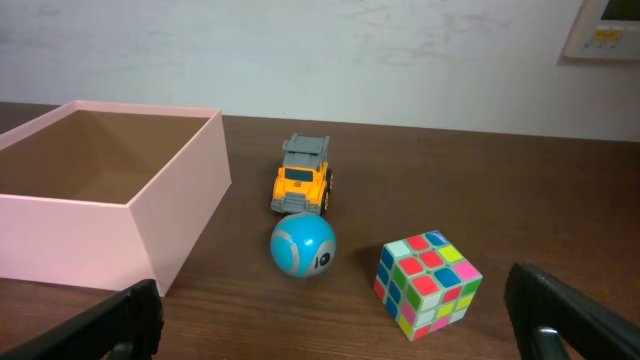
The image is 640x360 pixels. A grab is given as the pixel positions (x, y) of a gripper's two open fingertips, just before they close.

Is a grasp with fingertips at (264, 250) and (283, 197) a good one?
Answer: No

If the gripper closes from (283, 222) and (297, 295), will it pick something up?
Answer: Yes

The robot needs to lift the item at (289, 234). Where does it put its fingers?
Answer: [[262, 252], [343, 250]]

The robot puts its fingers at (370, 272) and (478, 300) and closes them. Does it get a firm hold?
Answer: Yes

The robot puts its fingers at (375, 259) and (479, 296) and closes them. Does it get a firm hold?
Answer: Yes

